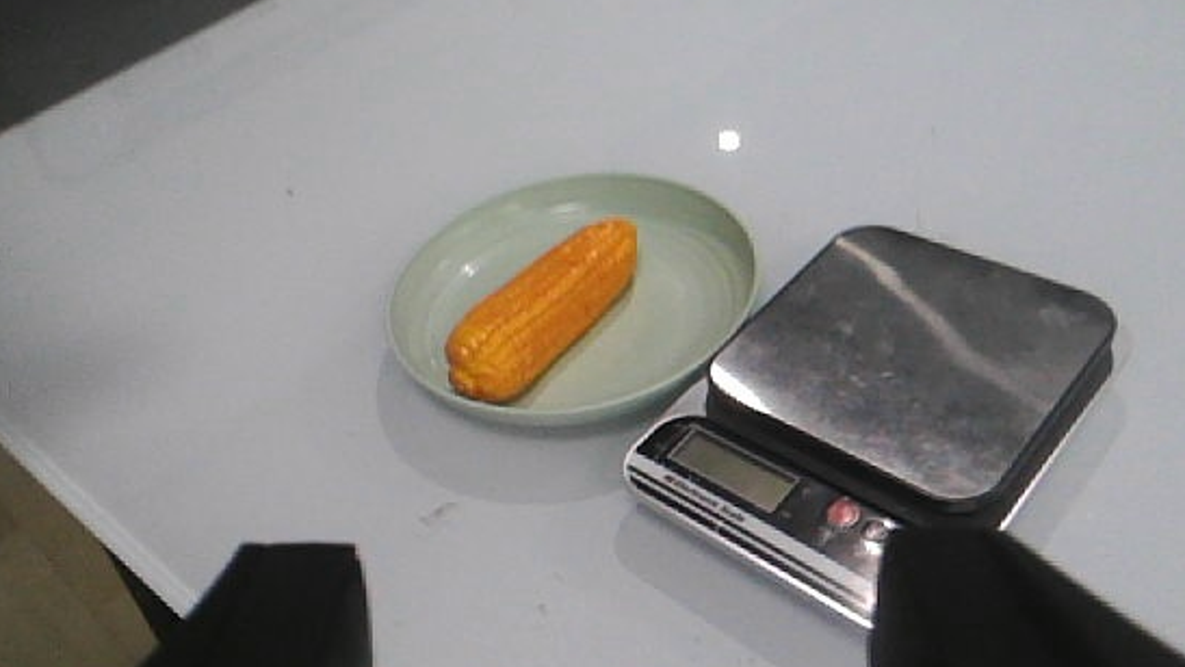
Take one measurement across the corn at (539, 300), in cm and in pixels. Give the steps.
True size ~ 4.3 cm
Edges: (515, 276), (576, 338)
Apparent size = sqrt((576 - 515)**2 + (338 - 276)**2) = 87 px
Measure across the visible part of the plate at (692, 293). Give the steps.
True size ~ 19.4 cm
Edges: (389, 337), (757, 264)
Apparent size = sqrt((757 - 389)**2 + (337 - 264)**2) = 375 px
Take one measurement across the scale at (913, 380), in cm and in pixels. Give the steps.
True size ~ 14.0 cm
Edges: (750, 319), (1019, 501)
Apparent size = sqrt((1019 - 750)**2 + (501 - 319)**2) = 325 px
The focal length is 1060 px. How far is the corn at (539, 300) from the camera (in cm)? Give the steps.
Distance from the camera = focal length * true size / apparent size = 1060 * 4.3 / 87 = 52.4 cm
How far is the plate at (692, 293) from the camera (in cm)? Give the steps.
Distance from the camera = focal length * true size / apparent size = 1060 * 19.4 / 375 = 54.8 cm
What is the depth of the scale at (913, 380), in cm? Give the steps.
Distance from the camera = focal length * true size / apparent size = 1060 * 14.0 / 325 = 45.7 cm
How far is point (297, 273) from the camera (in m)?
0.650
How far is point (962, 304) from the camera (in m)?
0.483
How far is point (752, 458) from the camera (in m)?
0.450
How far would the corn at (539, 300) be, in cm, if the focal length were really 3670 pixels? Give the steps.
Distance from the camera = focal length * true size / apparent size = 3670 * 4.3 / 87 = 181.4 cm
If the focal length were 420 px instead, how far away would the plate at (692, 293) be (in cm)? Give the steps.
Distance from the camera = focal length * true size / apparent size = 420 * 19.4 / 375 = 21.7 cm
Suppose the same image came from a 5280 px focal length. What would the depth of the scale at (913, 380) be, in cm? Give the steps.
Distance from the camera = focal length * true size / apparent size = 5280 * 14.0 / 325 = 227.4 cm
